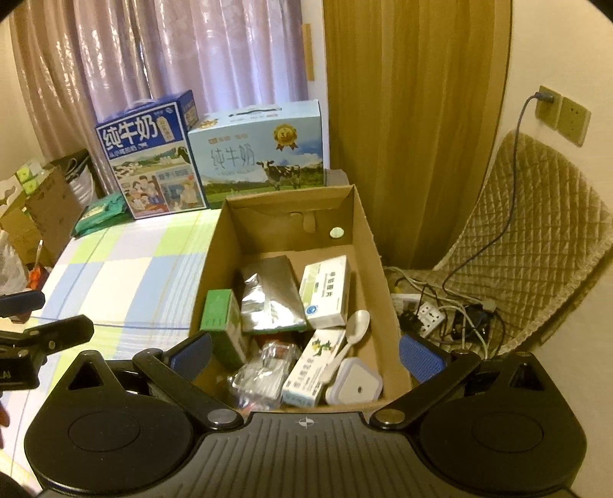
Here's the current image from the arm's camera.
Query: How much further from the lens than the small white lidded container at column 354, row 381 is the silver foil pouch at column 269, row 294? No need to be exact.
Result: Approximately 64 mm
Query: how far is the spot at column 418, row 148 from the green carton at column 222, row 318 in real life
No need to be exact.
Result: Approximately 673 mm
Query: How far does the white plastic spoon at column 350, row 336 lie from the point of view of this shot? No need to be exact.
Result: Approximately 393 mm
